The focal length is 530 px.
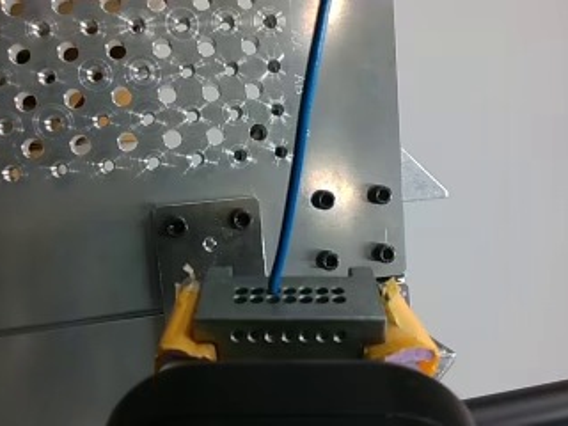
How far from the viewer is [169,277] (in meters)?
0.247

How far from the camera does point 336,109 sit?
0.862 feet

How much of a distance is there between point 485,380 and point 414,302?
7.4cm

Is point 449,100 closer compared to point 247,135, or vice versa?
point 247,135

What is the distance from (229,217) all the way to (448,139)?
14.2 cm

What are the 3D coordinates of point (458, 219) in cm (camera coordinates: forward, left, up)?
(31.9, -10.4, -0.4)

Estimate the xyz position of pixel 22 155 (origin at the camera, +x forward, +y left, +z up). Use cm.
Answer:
(23.4, 11.4, 2.5)

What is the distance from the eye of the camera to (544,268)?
33.7 centimetres

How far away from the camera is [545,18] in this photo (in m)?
0.322

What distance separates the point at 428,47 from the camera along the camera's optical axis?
0.303 meters

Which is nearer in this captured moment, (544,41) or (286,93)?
(286,93)

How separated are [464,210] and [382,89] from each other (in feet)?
0.321

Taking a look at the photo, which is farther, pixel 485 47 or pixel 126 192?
pixel 485 47

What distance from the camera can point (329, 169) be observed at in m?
0.264

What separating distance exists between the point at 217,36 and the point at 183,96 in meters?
0.032

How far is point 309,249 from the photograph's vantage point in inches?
10.44

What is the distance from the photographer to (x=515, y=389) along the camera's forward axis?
1.133 feet

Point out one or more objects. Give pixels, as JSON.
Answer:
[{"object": "single connector", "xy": [290, 302]}]
